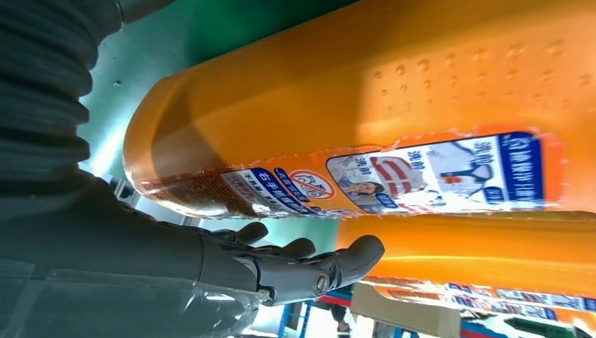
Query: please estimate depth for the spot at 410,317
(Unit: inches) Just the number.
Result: 27.0
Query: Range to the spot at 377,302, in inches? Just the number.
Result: 29.0
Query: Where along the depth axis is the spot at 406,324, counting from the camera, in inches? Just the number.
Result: 26.9
